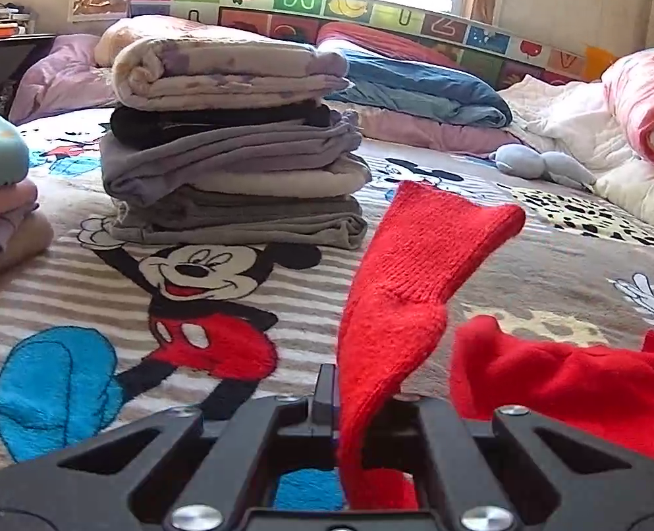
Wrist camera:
Where in the image can you see a Mickey Mouse blanket? Write "unknown" for anything that's not in the picture. Answer: (76, 258)
What distance is the spot at (109, 455) from the camera at? Reply in plain English. Answer: The distance from the camera to the spot at (109, 455) is 7.8 centimeters.
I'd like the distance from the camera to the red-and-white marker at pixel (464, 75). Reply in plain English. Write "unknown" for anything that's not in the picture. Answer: unknown
